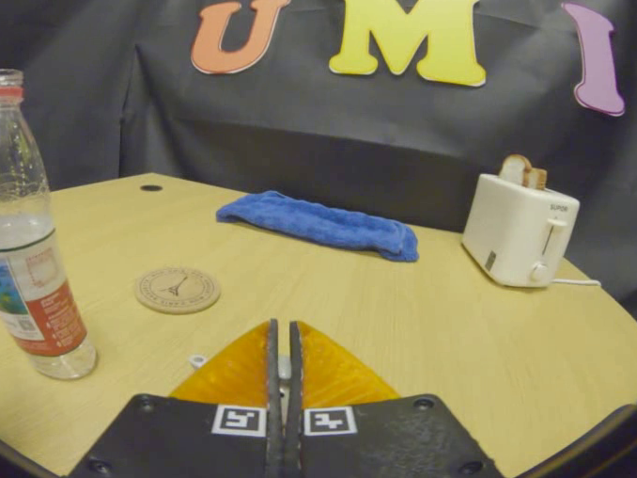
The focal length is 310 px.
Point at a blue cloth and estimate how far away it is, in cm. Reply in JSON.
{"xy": [333, 227], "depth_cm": 49.8}
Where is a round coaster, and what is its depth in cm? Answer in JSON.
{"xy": [174, 290], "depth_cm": 27.8}
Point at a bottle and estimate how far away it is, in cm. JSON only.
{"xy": [15, 172], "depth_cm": 10.9}
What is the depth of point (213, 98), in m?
0.79
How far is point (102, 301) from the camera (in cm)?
24.3
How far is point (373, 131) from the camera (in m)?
0.60
